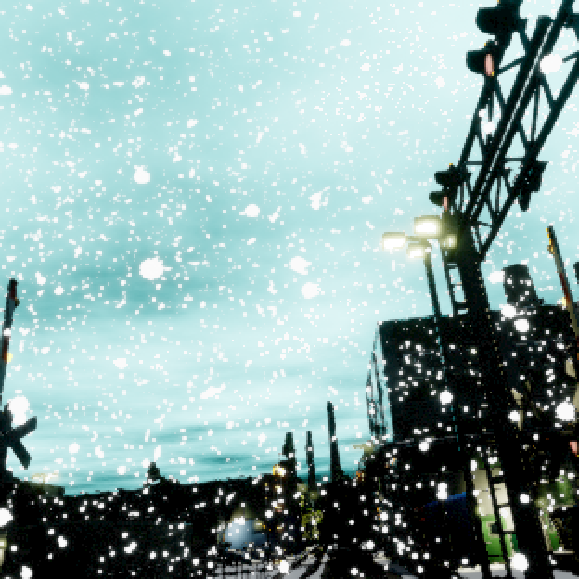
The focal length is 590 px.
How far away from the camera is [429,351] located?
41.8 meters

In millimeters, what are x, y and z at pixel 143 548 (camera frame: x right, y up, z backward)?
(-6303, -11088, -29115)

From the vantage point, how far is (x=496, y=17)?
7419 mm

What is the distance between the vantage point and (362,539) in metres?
38.3

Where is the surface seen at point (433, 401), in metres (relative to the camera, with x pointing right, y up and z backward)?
(9.74, -7.05, -40.67)

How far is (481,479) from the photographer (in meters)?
38.8

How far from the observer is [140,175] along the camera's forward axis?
16.5ft

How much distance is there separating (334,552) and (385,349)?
492 inches

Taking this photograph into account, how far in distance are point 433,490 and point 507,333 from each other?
1152 cm

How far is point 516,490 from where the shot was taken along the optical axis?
1217cm

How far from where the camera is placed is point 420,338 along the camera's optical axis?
4212 centimetres

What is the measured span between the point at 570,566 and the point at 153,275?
30288 millimetres

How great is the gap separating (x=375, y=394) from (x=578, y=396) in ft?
139

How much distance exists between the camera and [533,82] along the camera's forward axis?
9.34 m

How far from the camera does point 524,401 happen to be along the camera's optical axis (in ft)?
42.1

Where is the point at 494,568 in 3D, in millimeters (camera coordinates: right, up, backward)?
(11257, -14640, -34331)
